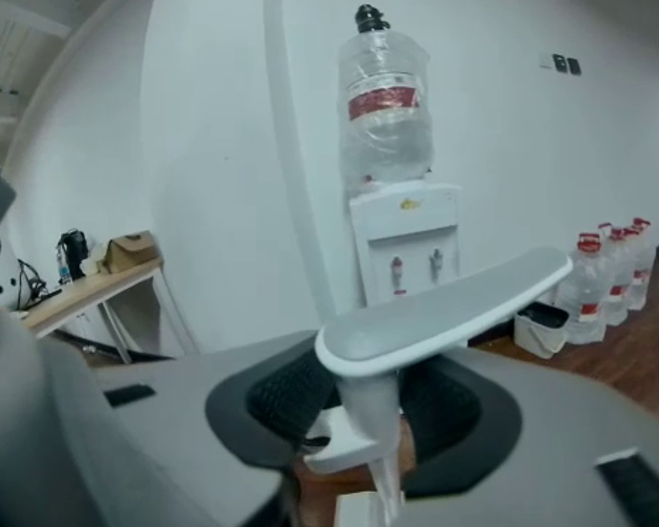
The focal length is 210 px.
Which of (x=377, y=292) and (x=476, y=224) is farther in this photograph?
(x=476, y=224)

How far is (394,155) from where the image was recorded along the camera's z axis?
498 mm

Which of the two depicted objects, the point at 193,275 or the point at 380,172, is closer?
the point at 380,172

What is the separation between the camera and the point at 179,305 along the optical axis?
0.767 meters

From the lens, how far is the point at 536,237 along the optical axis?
0.697 m

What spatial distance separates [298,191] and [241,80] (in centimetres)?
38.7

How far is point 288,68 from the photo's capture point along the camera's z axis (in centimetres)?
62.4

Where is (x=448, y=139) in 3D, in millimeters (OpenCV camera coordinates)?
(441, -459, 629)

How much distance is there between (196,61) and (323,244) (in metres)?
0.800

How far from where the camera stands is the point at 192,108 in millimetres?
515

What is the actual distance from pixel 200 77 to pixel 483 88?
1046 millimetres

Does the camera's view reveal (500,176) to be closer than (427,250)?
No

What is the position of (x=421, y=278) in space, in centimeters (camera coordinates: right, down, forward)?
(25.6, 4.8, 56.7)

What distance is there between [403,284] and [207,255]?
0.613 m

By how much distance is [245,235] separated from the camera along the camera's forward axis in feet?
2.050

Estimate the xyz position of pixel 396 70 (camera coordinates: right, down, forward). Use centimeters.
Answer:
(15.7, -49.8, 39.3)

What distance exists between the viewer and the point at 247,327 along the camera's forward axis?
745 millimetres

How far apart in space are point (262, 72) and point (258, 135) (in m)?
0.188

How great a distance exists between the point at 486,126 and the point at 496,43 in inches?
16.97

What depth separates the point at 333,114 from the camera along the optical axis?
0.669 m

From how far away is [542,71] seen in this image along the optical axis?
414mm
